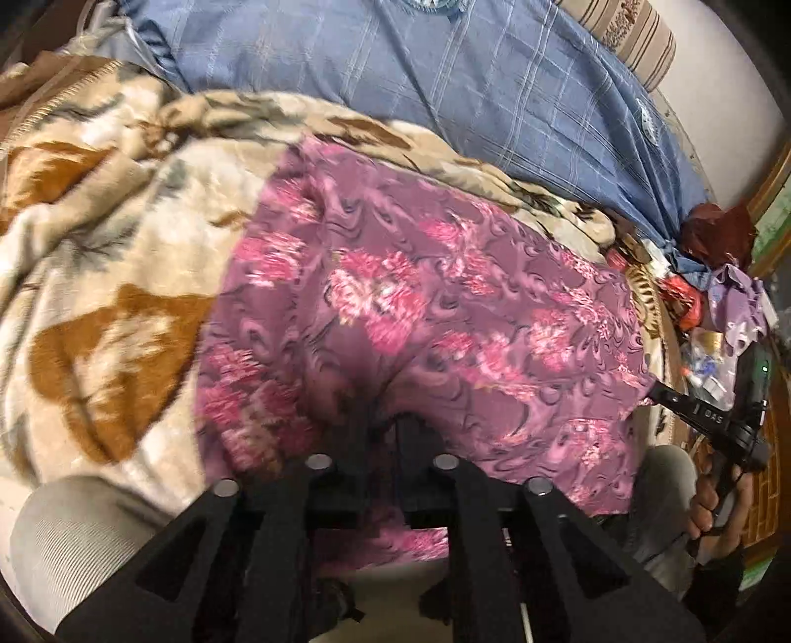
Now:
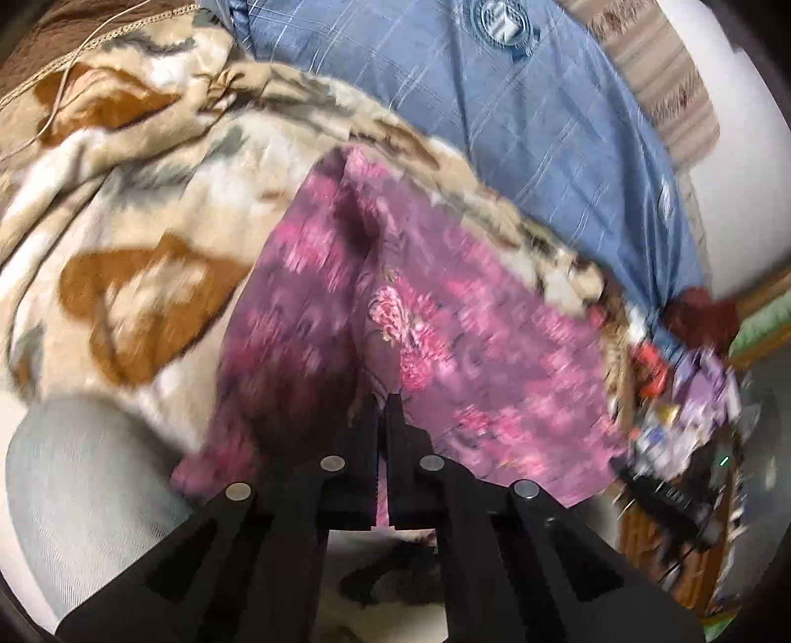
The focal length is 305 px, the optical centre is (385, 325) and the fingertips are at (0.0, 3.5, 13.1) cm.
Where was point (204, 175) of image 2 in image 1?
[152, 218]
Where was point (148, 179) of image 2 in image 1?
[101, 238]
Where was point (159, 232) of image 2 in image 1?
[116, 288]
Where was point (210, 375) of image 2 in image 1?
[191, 426]
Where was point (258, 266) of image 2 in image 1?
[222, 293]
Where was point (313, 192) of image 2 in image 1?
[273, 200]
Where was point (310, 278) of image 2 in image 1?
[285, 291]
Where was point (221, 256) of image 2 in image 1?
[183, 295]
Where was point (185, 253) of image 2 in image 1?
[145, 302]
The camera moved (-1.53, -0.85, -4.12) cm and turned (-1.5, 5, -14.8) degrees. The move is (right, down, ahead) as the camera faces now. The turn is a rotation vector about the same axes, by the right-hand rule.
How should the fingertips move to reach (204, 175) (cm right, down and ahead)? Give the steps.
In image 1: (152, 218)
Lens distortion: too large to triangulate
Depth by eye ≈ 19.4 cm
Right of the camera ≈ -14.7 cm
Down from the camera ≈ -12.2 cm
Offset = (right, down, depth) - fingertips = (-14.7, -12.2, 19.4) - (0.0, 3.5, 13.1) = (-14.7, -15.7, 6.3) cm
Between the fingers? no
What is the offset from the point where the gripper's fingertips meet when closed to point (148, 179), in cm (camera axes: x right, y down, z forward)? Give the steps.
In image 1: (101, 238)
Lens distortion: too large to triangulate
Depth by eye ≈ 17.8 cm
Right of the camera ≈ -20.3 cm
Down from the camera ≈ -12.5 cm
Offset = (right, down, depth) - fingertips = (-20.3, -12.5, 17.8) - (0.0, 3.5, 13.1) = (-20.3, -16.0, 4.7) cm
Between the fingers? no
